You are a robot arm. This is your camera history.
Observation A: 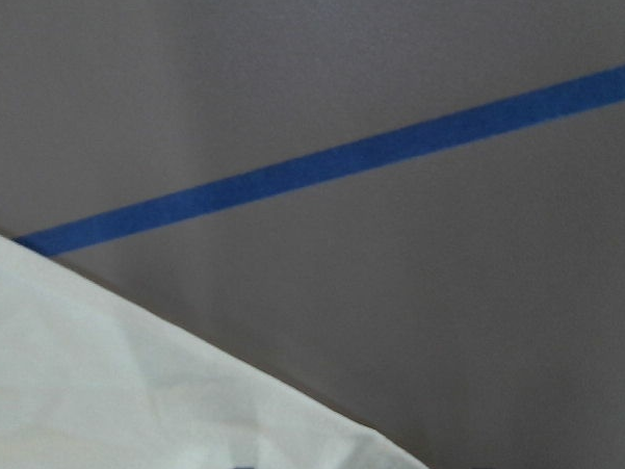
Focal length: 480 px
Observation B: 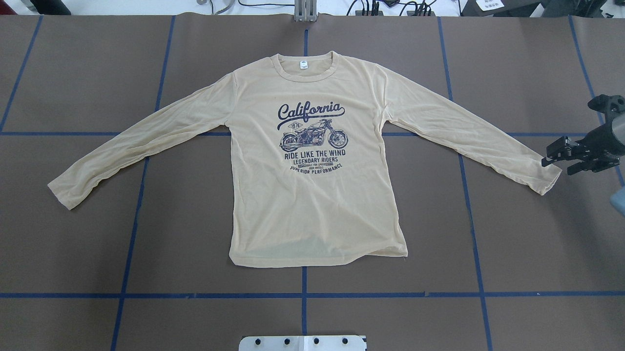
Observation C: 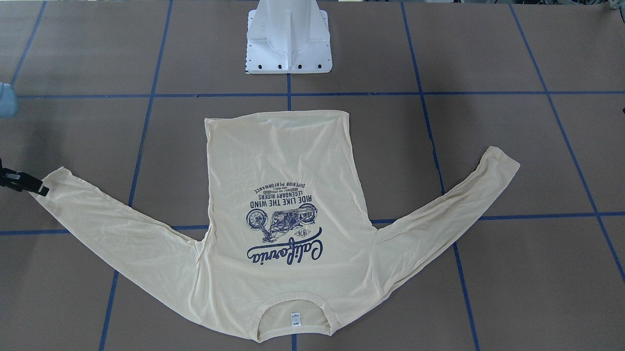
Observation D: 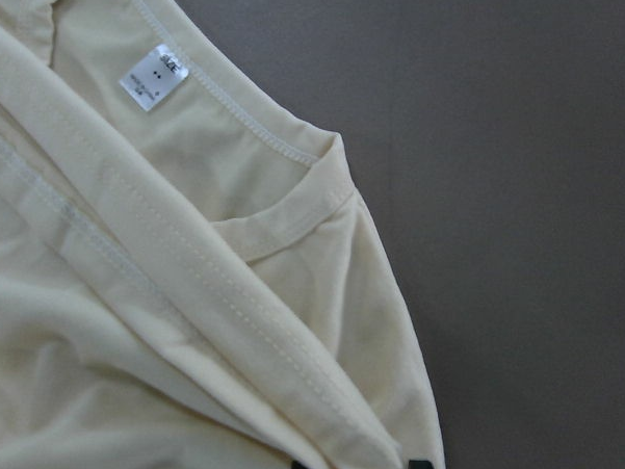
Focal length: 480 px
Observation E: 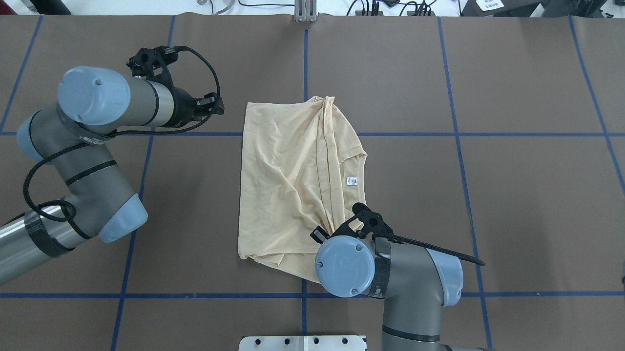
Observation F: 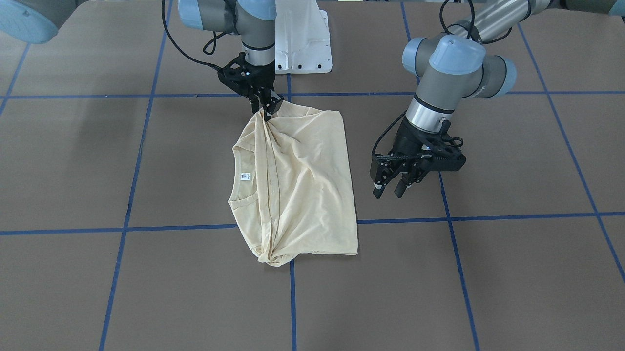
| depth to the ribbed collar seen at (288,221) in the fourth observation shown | 18.8 centimetres |
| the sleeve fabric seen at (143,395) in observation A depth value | 17.3 centimetres |
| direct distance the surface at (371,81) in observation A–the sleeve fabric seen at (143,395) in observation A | 13.4 centimetres |
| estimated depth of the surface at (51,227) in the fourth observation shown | 19.5 centimetres |
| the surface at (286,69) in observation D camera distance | 20.6 centimetres |
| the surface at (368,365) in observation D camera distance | 17.6 centimetres |
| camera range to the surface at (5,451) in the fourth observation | 17.6 centimetres |
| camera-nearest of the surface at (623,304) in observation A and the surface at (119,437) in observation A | the surface at (623,304) in observation A |
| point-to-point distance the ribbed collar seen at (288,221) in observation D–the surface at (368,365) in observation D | 6.2 centimetres |
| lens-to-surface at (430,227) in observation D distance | 18.7 centimetres |
